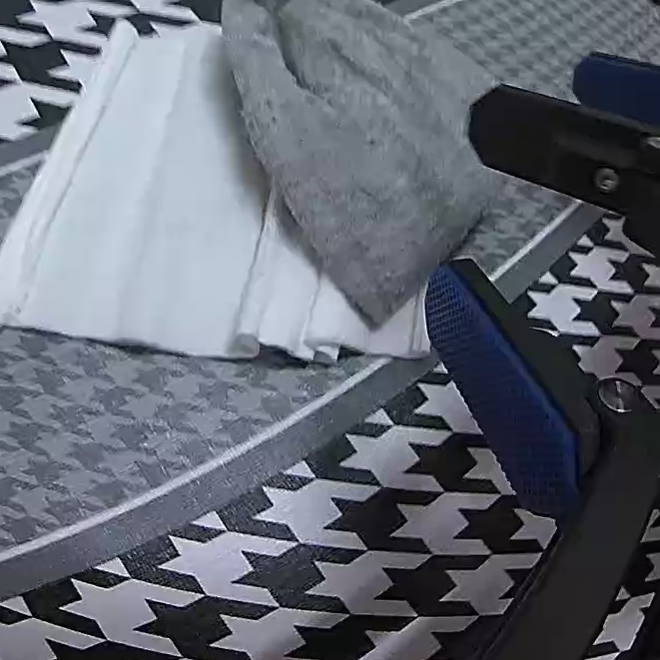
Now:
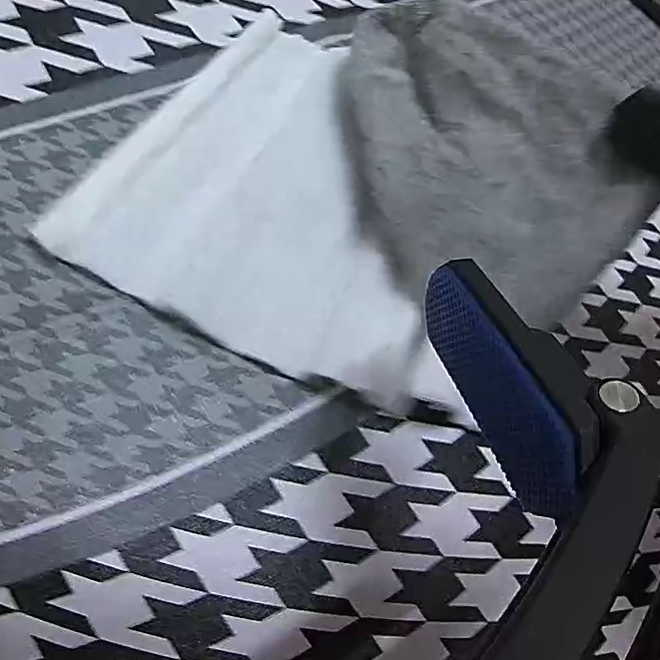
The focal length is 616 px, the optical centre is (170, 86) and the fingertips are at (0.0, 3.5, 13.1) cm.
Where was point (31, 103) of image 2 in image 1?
[22, 140]
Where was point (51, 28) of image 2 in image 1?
[38, 63]
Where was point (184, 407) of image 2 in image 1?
[177, 424]
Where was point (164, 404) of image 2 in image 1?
[158, 422]
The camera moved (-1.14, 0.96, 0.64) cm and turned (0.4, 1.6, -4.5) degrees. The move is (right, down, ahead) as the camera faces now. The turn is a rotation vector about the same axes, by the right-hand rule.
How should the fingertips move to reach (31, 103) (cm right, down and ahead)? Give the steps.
In image 1: (22, 140)
Lens distortion: small
Corrected for the turn = (22, 140) rotated by (-0.4, -1.6, 4.5) degrees = (0, 132)
Disparity in x = 0 - 31 = -31 px
Pixels from centre = 0 - 170 = -170 px
Depth = (focal length * move right - pixels from centre * move ahead) / disparity = (616 * (-1.14) - (-170) * 0.64) / (-31) = (-702.24 - (-108.8)) / (-31) = -593.44 / (-31) = 19.1 cm
Right of the camera = (x - centre x) * depth / focal length = (31 - 170) * 19.1 / 616 = -4.3 cm
Down from the camera = (y - centre y) * depth / focal length = (103 - 86) * 19.1 / 616 = 0.5 cm
From the fingertips = (right, down, depth) - fingertips = (-4.3, 0.5, 19.1) - (0.0, 3.5, 13.1) = (-4.3, -3.0, 6.0) cm
Is that point where the fingertips would close? no
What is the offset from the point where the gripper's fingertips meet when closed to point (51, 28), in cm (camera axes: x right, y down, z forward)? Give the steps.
In image 1: (38, 63)
Lens distortion: small
Corrected for the turn = (38, 63) rotated by (-0.4, -1.6, 4.5) degrees = (22, 56)
Disparity in x = 22 - 51 = -29 px
Pixels from centre = 22 - 170 = -148 px
Depth = (focal length * move right - pixels from centre * move ahead) / disparity = (616 * (-1.14) - (-148) * 0.64) / (-29) = (-702.24 - (-94.72)) / (-29) = -607.52 / (-29) = 20.9 cm
Right of the camera = (x - centre x) * depth / focal length = (51 - 170) * 20.9 / 616 = -4.0 cm
Down from the camera = (y - centre y) * depth / focal length = (28 - 86) * 20.9 / 616 = -2.0 cm
From the fingertips = (right, down, depth) - fingertips = (-4.0, -2.0, 20.9) - (0.0, 3.5, 13.1) = (-4.0, -5.5, 7.8) cm
Is that point where the fingertips would close? no
